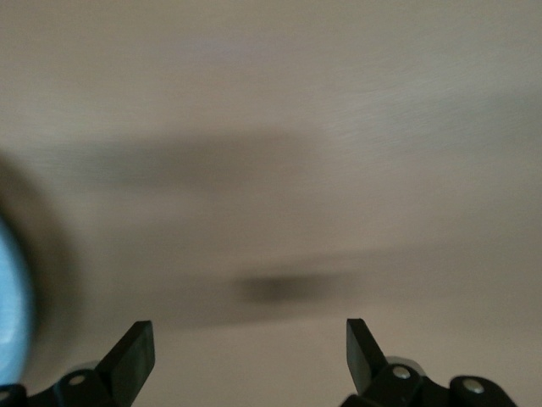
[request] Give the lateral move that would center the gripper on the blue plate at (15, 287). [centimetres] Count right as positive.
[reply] -14.1
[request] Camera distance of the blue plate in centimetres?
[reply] 19.2
